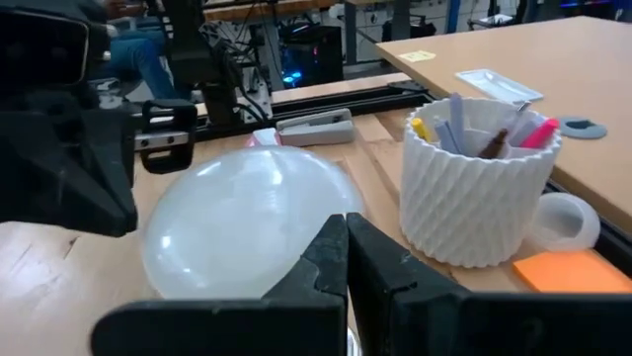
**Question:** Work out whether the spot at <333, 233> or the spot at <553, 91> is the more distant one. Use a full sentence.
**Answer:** Between the spot at <333, 233> and the spot at <553, 91>, the greater distance from the camera belongs to the spot at <553, 91>.

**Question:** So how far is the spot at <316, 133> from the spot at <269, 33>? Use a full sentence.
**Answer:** In the real scene, the spot at <316, 133> and the spot at <269, 33> are separated by 65.5 inches, point to point.

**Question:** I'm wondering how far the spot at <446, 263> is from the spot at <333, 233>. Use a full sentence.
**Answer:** From the spot at <333, 233> to the spot at <446, 263> it is 10.1 inches.

